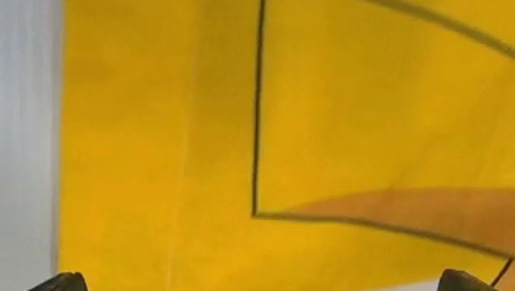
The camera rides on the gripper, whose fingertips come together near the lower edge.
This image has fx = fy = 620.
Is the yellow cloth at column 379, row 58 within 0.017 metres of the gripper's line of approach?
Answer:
no
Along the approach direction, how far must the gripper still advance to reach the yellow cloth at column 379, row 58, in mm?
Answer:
93 millimetres
